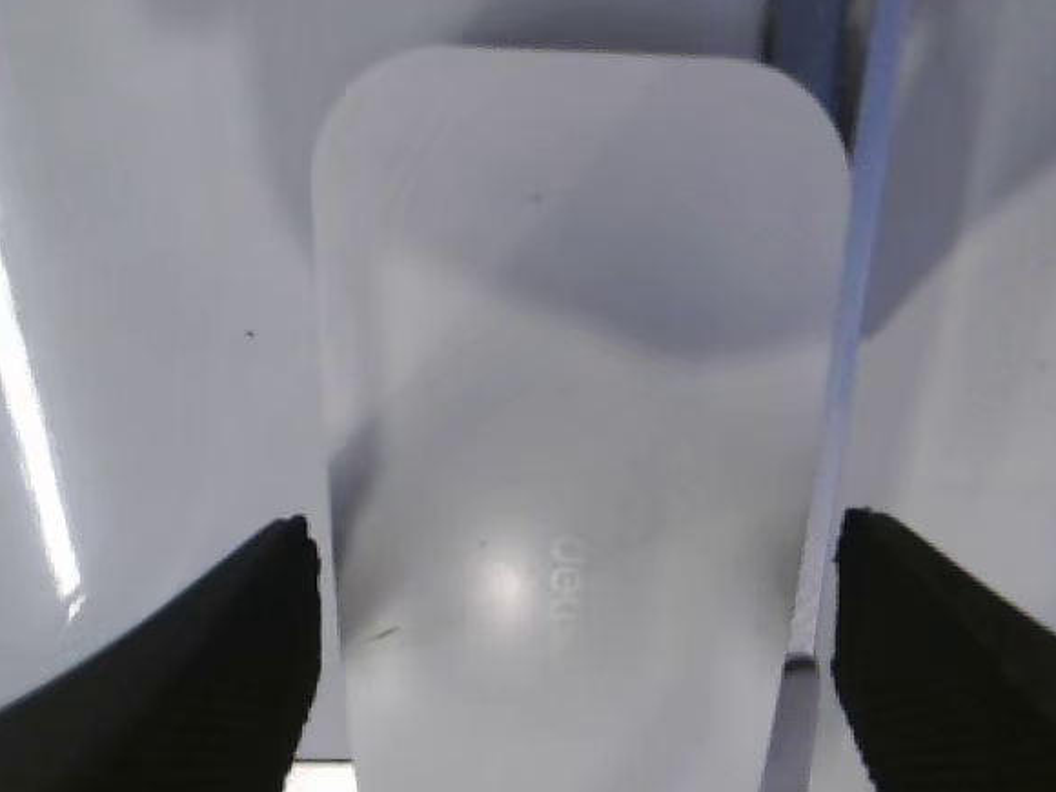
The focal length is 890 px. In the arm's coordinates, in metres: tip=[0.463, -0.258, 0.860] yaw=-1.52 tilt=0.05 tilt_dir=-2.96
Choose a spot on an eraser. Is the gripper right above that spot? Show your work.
Eraser: pixel (579, 436)
Where the gripper would land: (574, 570)
Error right in the picture ≈ 0.001 m
Error up in the picture ≈ 0.022 m
Picture right, in the arm's axes = (cos(yaw), sin(yaw)) = (cos(-1.52), sin(-1.52)) = (0.051, -0.999)
Picture up, in the arm's axes = (-sin(yaw), cos(yaw)) = (0.999, 0.051)
Move = error right · picture right + error up · picture up = 0.001 · (0.051, -0.999) + 0.022 · (0.999, 0.051) = (0.022, 0.000) m
Goal = tip + move = (0.463, -0.258) + (0.022, 0.000) = (0.485, -0.258) m
Length of the move = √(0.022² + 0.000²) = 0.022 m
Lined up (within 0.02 m)? 0.022 ≥ 0.02, so no
